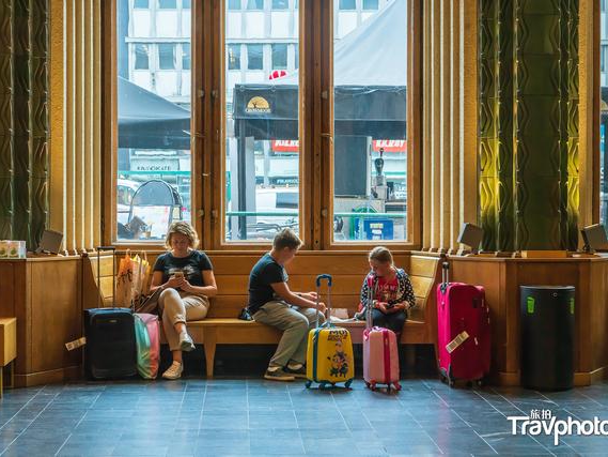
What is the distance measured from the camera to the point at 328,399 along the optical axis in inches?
246

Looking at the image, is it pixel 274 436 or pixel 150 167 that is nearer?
pixel 274 436

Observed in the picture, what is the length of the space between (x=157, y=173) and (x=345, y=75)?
1847mm

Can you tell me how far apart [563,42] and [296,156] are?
2.49 m

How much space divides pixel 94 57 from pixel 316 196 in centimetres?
221

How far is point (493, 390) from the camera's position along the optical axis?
6594 mm

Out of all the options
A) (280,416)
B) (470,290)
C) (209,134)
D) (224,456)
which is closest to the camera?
(224,456)

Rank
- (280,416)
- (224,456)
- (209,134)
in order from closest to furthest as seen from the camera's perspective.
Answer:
(224,456) → (280,416) → (209,134)

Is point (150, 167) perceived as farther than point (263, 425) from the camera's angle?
Yes

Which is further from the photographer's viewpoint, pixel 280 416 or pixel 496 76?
pixel 496 76

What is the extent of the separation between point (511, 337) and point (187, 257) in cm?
261

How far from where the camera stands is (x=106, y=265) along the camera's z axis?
7.72 m

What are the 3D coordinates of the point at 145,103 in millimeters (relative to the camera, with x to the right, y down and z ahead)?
(-1370, -1083, 8238)

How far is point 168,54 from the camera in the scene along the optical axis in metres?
8.25

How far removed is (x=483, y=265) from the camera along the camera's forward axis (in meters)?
7.00

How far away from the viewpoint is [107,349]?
6.95m

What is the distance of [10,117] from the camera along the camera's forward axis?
22.6 ft

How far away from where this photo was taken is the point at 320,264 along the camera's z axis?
8094 mm

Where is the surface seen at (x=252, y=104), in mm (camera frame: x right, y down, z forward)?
(-446, -1077, 8264)

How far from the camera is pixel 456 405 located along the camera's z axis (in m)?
6.04

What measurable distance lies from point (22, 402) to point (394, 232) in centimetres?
360

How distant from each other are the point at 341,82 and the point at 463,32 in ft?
4.09

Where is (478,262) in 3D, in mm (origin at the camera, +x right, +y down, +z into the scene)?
(1294, 254, 7070)
